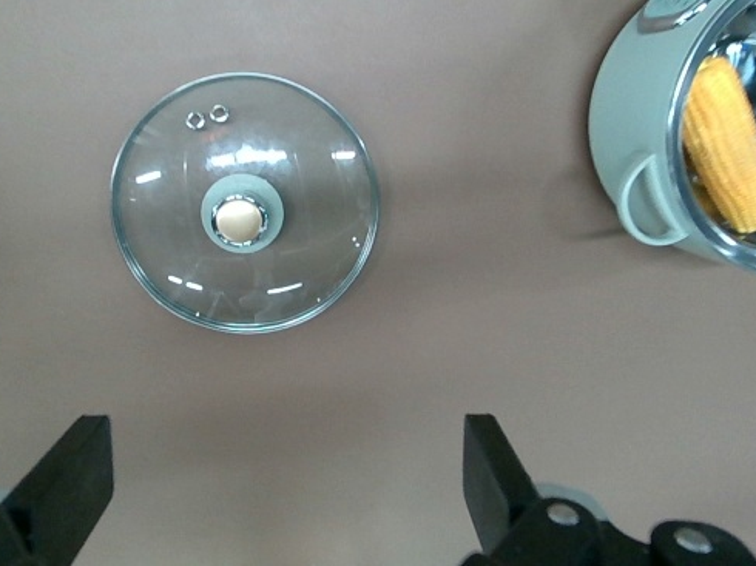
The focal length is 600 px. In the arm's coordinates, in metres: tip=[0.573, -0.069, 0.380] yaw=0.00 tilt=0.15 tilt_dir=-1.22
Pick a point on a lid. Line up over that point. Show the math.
Lid: pixel (246, 184)
Going straight down, the gripper lands at: (293, 175)
Error right in the picture ≈ -0.041 m
Error up in the picture ≈ -0.003 m
Picture right, in the arm's axes = (cos(yaw), sin(yaw)) = (cos(0.00), sin(0.00)) = (1.000, 0.000)
Picture up, in the arm's axes = (-sin(yaw), cos(yaw)) = (0.000, 1.000)
Move = error right * picture right + error up * picture up = -0.041 * (1.000, 0.000) + (-0.003) * (0.000, 1.000) = (-0.041, -0.003) m
Target = tip + move = (0.573, -0.069) + (-0.041, -0.003) = (0.532, -0.072) m
Length of the move = sqrt((-0.041)^2 + (-0.003)^2) = 0.041 m
Lined up already (within 0.02 m)? 0.041 >= 0.02, so no
